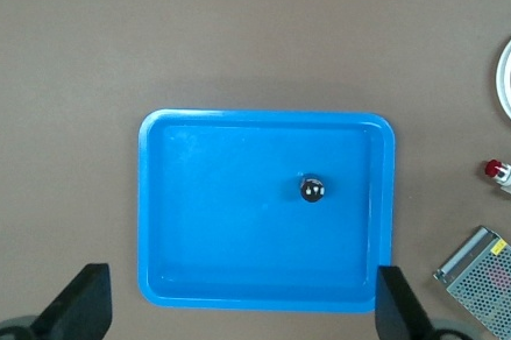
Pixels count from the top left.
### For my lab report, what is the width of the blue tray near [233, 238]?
33.2 centimeters

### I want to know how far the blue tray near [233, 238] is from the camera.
61.7 centimeters

